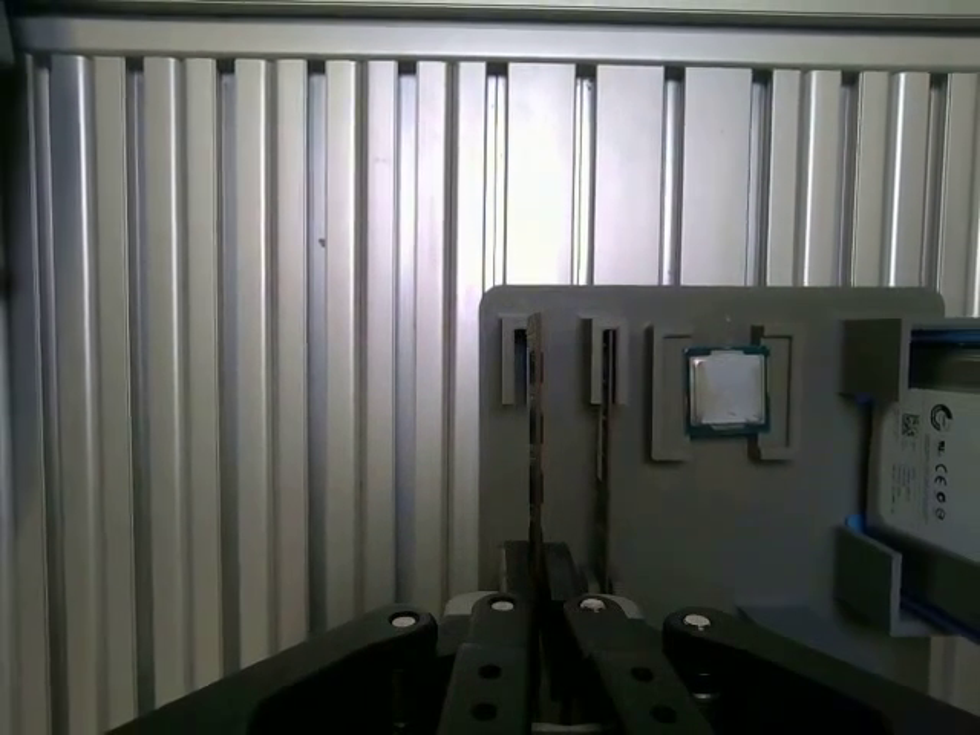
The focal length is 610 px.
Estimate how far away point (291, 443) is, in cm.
27.2
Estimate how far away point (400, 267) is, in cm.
26.7
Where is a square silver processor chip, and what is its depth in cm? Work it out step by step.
Pixel: (726, 378)
Edges: (728, 348), (728, 432)
Apparent size = 432 − 348 = 84 px
Actual size ≈ 3.6 cm
Distance = focal length × actual size / apparent size = 610 × 3.6 / 84 = 26.1 cm
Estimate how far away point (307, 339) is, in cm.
26.9
